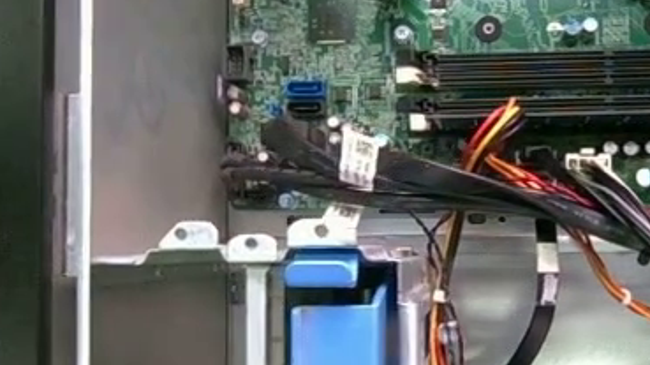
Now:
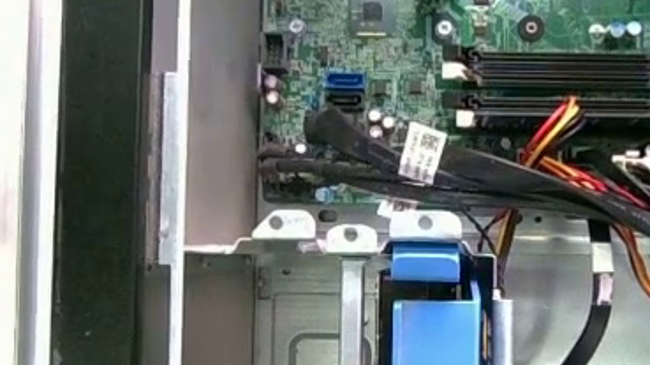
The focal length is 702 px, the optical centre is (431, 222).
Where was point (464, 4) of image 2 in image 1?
[422, 8]
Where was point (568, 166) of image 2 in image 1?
[514, 166]
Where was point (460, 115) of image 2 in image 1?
[414, 119]
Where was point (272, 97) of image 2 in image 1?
[234, 108]
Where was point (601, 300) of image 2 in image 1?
[545, 300]
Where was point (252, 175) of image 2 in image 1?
[219, 184]
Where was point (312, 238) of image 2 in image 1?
[217, 248]
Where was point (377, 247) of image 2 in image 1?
[278, 255]
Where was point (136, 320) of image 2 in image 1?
[43, 329]
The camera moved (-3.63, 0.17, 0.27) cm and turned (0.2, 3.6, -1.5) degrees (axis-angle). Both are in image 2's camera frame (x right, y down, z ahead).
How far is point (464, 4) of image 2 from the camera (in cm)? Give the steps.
Match in image 1: (422, 8)
Lens distortion: small
With the camera's turn undone = (422, 8) rotated by (-0.2, -3.6, 1.5) degrees = (383, 9)
Parallax in x = 383 − 464 = -81 px
Pixels from centre = 383 − 431 = -48 px
Depth = (focal length × move right − pixels from centre × move ahead) / parallax = (702 × (-3.63) − (-48) × 0.27) / (-81) = (-2548.26 − (-12.96)) / (-81) = -2535.3 / (-81) = 31.3 cm
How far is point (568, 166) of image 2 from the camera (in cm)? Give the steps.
Match in image 1: (514, 166)
Lens distortion: small
With the camera's turn undone = (514, 166) rotated by (-0.2, -3.6, 1.5) degrees = (471, 170)
Parallax in x = 471 − 568 = -97 px
Pixels from centre = 471 − 431 = 40 px
Depth = (focal length × move right − pixels from centre × move ahead) / parallax = (702 × (-3.63) − 40 × 0.27) / (-97) = (-2548.26 − 10.8) / (-97) = -2559.06 / (-97) = 26.4 cm
